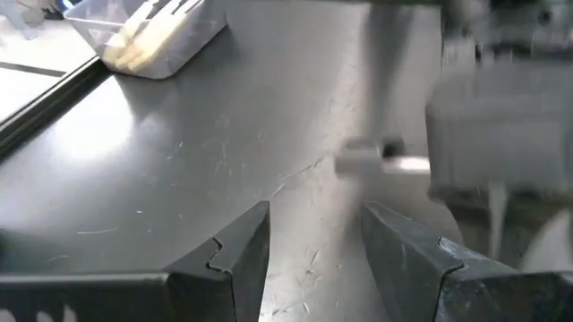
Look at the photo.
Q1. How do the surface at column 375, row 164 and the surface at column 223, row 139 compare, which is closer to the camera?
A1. Between the surface at column 223, row 139 and the surface at column 375, row 164, the nearer to the camera turns out to be the surface at column 375, row 164.

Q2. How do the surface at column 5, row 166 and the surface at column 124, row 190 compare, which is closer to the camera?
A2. Between the surface at column 124, row 190 and the surface at column 5, row 166, the nearer to the camera turns out to be the surface at column 124, row 190.

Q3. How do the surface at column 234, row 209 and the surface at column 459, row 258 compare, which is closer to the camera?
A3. Between the surface at column 459, row 258 and the surface at column 234, row 209, the nearer to the camera turns out to be the surface at column 459, row 258.

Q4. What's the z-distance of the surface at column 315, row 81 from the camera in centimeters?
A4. The distance from the camera to the surface at column 315, row 81 is 36.0 cm.

